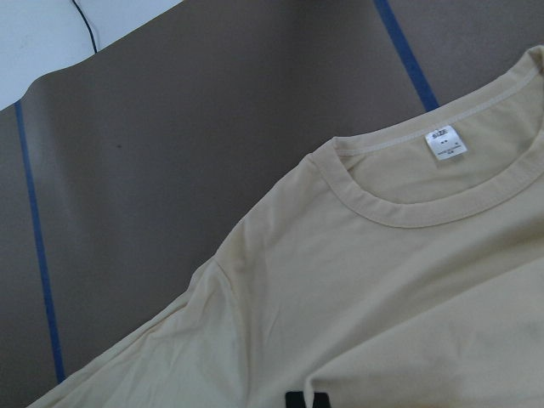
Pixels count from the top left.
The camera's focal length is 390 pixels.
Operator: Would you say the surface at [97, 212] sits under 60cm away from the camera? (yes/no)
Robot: Yes
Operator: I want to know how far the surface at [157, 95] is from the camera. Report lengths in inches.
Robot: 15.3in
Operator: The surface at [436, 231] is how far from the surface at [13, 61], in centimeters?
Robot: 68.2cm
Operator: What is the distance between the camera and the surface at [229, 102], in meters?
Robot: 0.360m
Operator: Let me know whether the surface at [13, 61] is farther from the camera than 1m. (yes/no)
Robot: No
